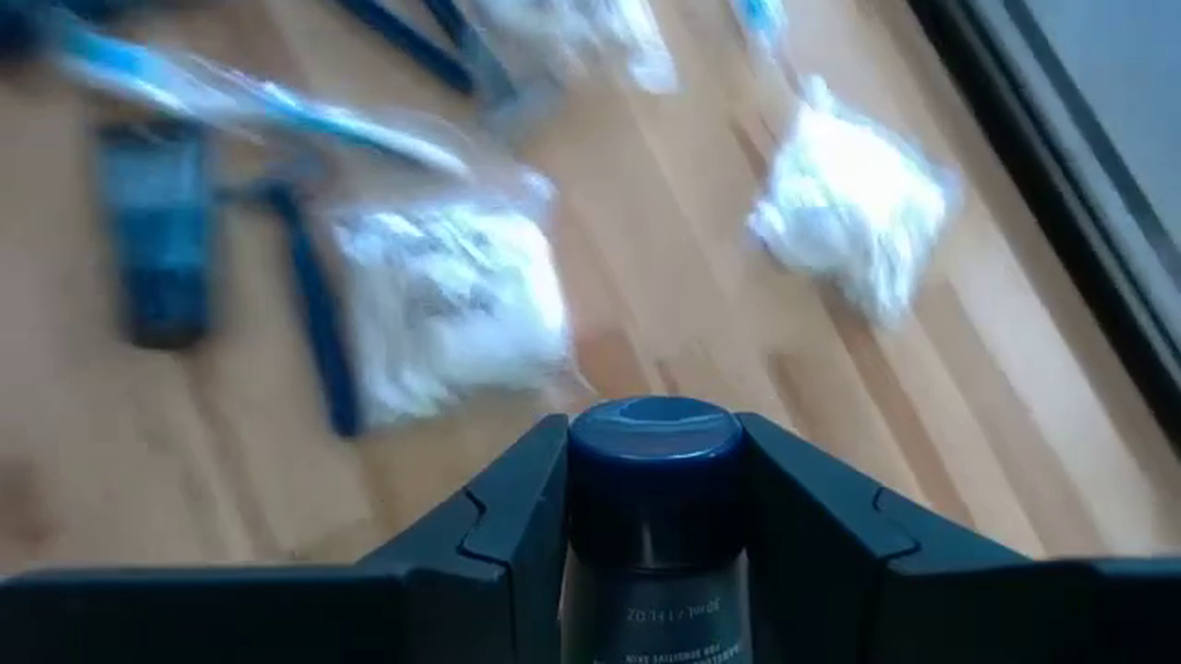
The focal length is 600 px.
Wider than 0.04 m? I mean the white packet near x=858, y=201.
Yes
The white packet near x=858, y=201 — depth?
0.278 m
